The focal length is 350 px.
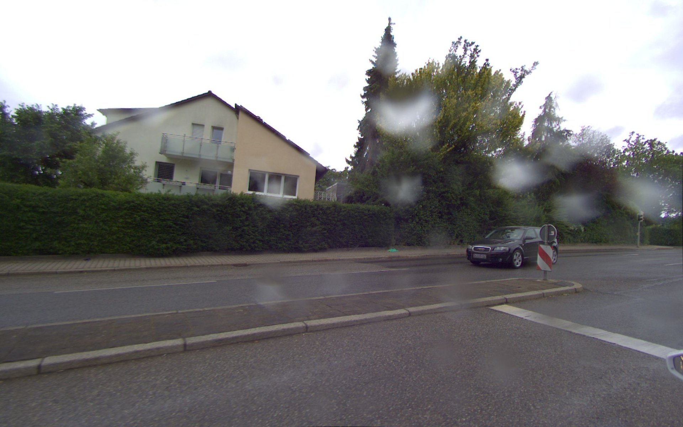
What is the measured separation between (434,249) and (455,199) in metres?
4.09

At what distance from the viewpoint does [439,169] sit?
64.6 ft

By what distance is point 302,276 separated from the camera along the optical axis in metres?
15.1

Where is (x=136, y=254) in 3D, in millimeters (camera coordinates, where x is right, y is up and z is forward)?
(-7170, -1282, 12119)

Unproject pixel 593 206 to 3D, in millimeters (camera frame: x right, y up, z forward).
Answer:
(20612, 797, 28957)

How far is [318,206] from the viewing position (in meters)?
15.7

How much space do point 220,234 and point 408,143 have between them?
10454 millimetres

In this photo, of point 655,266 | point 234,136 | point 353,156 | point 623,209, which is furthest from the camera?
point 623,209

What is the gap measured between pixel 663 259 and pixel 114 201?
20.9m

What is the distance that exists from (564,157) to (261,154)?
2140 centimetres

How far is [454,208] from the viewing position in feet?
67.0

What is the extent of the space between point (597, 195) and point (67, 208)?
3478 cm

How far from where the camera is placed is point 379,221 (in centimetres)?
1728

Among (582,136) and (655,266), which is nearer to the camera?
(655,266)

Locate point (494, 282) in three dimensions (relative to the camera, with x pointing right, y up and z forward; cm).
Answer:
(376, -160, 875)

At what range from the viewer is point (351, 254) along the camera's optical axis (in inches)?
561

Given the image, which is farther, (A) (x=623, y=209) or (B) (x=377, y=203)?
(A) (x=623, y=209)

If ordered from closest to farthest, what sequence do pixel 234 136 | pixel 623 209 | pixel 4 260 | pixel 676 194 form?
pixel 4 260, pixel 234 136, pixel 623 209, pixel 676 194

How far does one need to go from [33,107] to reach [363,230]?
18903 mm

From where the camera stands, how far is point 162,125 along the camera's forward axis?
75.5ft

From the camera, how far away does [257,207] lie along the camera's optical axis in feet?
46.2

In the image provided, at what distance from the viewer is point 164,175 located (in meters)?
26.1

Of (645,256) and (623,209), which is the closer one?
(645,256)
